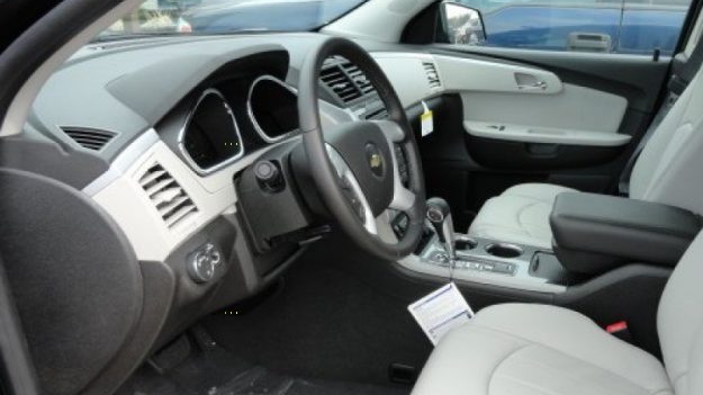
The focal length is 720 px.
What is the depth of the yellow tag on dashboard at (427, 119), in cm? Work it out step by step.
Endpoints: (423, 101), (424, 137)
Physical size ≈ 13.0 cm
Apparent size = √((424 − 423)² + (137 − 101)²) = 36 px
Distance from the camera = focal length × physical size ÷ apparent size = 720 × 13.0 ÷ 36 = 260.0 cm
